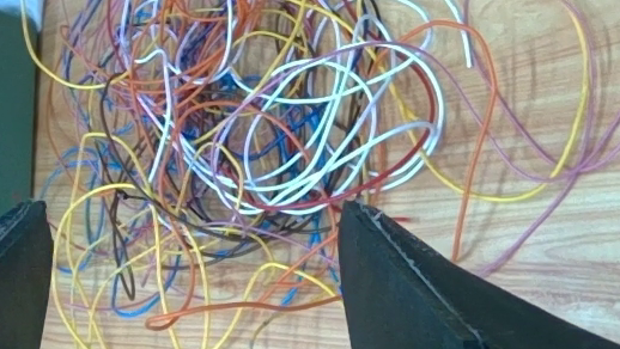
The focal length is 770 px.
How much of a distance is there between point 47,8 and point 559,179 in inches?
15.29

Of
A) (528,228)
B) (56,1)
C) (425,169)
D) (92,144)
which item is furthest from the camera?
(56,1)

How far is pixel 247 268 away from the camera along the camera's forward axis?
386mm

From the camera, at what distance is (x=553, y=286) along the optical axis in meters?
0.30

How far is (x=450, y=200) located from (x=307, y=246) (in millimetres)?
72

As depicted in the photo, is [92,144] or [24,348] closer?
[24,348]

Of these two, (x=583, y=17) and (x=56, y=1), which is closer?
(x=583, y=17)

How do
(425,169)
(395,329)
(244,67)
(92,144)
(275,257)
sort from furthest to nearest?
(92,144) > (244,67) > (275,257) > (425,169) > (395,329)

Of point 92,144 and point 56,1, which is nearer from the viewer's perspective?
point 92,144

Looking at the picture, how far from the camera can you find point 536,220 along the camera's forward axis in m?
0.31

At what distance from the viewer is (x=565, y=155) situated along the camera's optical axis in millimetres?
305

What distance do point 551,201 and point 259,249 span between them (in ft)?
0.46

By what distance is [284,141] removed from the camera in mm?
372

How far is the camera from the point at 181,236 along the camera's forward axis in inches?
15.97

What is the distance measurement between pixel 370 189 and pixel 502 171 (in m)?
0.06

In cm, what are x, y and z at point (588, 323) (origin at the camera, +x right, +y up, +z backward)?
(9.6, -5.2, -29.1)

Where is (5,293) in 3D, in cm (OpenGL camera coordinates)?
(-4.5, -1.8, -11.1)

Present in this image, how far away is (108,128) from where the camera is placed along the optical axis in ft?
1.55

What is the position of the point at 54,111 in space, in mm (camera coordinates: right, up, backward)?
(-176, 43, -511)

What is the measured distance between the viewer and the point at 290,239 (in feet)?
1.20

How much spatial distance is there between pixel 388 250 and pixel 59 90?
443 millimetres

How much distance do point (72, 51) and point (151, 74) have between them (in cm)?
9.9

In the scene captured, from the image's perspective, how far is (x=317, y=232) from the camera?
0.36m
